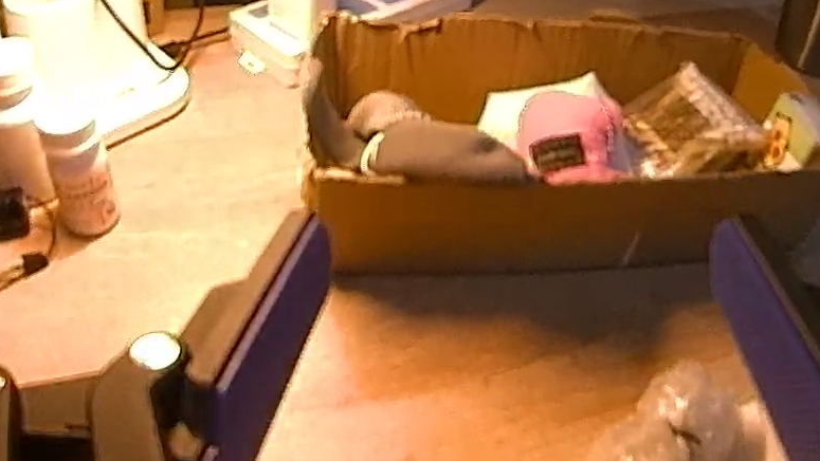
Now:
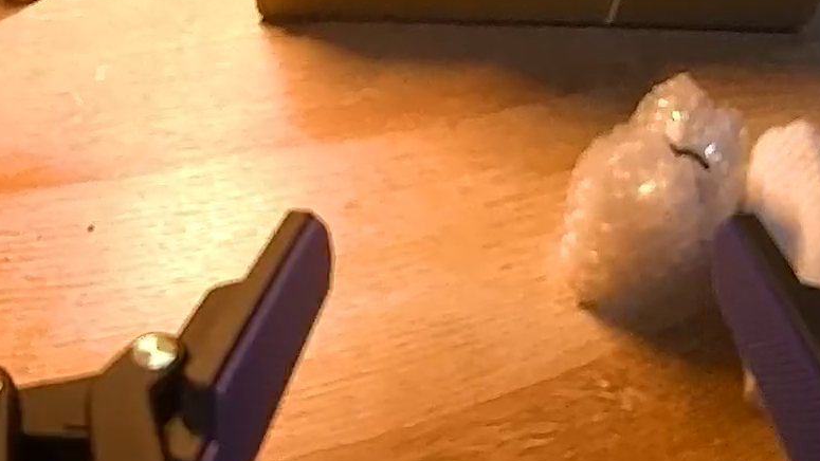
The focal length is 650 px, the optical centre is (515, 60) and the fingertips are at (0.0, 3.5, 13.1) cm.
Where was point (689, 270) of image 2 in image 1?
out of view
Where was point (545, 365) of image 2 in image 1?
out of view
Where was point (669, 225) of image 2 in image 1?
out of view
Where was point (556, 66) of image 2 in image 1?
[576, 315]
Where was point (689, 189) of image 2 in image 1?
out of view
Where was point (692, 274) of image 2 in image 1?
out of view
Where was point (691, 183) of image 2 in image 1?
[684, 458]
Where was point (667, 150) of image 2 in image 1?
[666, 433]
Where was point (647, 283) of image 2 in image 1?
out of view
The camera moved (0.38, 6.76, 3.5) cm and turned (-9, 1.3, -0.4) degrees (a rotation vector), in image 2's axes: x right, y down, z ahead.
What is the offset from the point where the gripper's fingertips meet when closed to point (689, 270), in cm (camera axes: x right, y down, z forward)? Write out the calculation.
Match in image 1: out of view, so can't triangulate
Estimated depth: about 15.7 cm
Right of the camera: about 4.5 cm
Down from the camera: about 5.4 cm
From the fingertips = (right, down, depth) - fingertips = (4.5, 5.4, 15.7) - (0.0, 3.5, 13.1) = (4.5, 1.9, 2.6) cm
If I closed now, would that point be between the fingertips? no
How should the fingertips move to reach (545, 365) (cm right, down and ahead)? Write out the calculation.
Match in image 1: out of view, so can't triangulate
Estimated depth: about 15.3 cm
Right of the camera: about 0.8 cm
Down from the camera: about 7.8 cm
From the fingertips = (right, down, depth) - fingertips = (0.8, 7.8, 15.3) - (0.0, 3.5, 13.1) = (0.8, 4.3, 2.2) cm
If I closed now, would that point be between the fingertips? no
